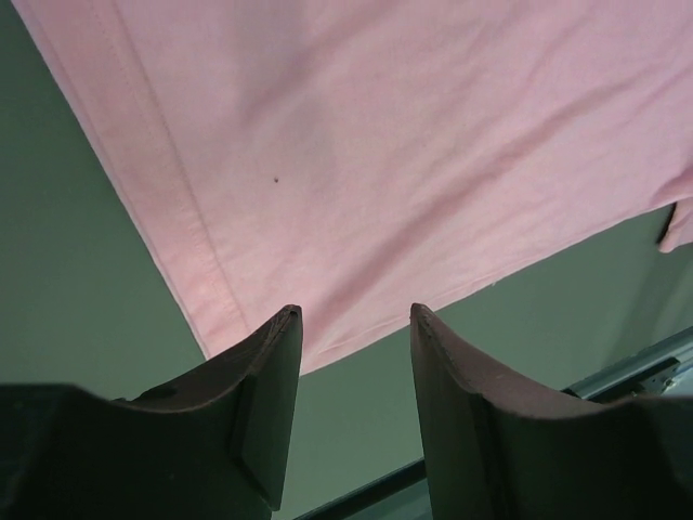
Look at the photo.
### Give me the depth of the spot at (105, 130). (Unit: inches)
It's about 5.9 inches away.

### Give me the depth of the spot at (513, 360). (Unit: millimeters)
377 millimeters or so.

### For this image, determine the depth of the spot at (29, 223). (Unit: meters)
Approximately 0.157 meters.

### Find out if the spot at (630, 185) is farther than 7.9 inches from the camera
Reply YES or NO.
YES

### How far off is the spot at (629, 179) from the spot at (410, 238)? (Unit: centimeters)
Around 18.5 centimeters, point to point.

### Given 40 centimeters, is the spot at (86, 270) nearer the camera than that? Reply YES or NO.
YES

